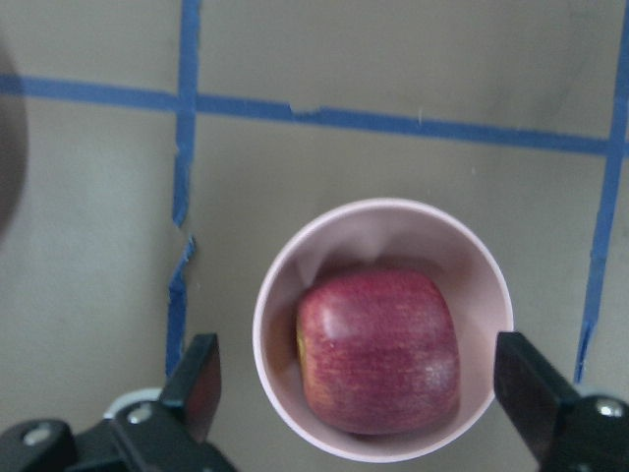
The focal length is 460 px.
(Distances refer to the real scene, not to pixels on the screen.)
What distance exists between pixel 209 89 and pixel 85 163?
7.6cm

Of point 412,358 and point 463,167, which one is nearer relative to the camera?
point 412,358

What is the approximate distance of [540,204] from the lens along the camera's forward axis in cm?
26.6

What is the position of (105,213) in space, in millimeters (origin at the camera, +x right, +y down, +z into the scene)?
(-116, -11, 246)

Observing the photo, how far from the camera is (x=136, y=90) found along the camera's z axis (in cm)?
24.1

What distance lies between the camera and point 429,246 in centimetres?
24.1

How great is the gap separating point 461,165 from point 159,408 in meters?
0.209

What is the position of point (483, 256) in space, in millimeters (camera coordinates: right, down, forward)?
(80, 11, 228)

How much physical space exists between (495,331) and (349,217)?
0.093 metres

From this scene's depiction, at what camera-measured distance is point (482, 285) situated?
23.3 centimetres

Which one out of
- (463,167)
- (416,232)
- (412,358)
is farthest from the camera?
(463,167)

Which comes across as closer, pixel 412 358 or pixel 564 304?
pixel 412 358

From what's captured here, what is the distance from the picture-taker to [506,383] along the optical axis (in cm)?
13.6

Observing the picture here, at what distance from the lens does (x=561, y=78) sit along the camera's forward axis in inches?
10.22

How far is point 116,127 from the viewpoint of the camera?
0.242 m

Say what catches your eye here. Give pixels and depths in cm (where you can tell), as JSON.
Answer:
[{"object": "apple", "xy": [378, 350], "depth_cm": 20.7}, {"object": "bowl", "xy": [275, 294]}]

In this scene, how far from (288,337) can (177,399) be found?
12.5 centimetres

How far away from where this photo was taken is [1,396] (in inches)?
9.93
